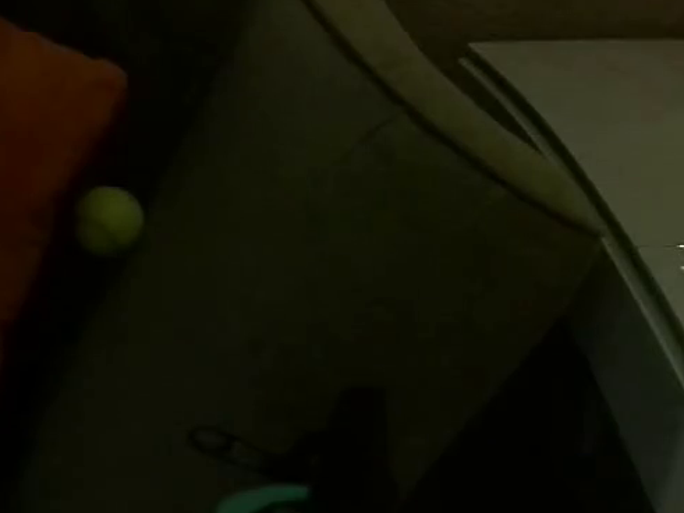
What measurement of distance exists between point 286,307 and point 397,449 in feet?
0.509

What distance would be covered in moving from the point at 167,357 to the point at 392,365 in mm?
187

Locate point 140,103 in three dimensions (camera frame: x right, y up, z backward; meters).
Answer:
(-0.174, 0.132, -0.935)

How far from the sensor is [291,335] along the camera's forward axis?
31.54 inches

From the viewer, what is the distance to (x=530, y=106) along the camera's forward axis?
107.5 cm

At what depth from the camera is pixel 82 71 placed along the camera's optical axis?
87.5 centimetres

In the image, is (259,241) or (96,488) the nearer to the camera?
(259,241)

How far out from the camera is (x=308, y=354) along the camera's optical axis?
31.55 inches

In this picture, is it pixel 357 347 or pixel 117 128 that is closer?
pixel 357 347

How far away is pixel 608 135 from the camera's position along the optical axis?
3.329ft

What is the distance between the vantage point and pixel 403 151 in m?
0.763

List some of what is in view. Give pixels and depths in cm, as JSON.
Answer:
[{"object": "yellow-green ball", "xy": [109, 222], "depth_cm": 93.6}]

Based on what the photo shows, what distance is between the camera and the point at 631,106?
3.575ft

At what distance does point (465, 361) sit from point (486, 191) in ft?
0.475

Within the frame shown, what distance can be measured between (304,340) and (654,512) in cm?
31.0

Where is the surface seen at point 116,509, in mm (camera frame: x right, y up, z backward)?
(-187, -213, -876)

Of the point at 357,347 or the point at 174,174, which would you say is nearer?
the point at 357,347

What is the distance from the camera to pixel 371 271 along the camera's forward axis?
2.542 ft
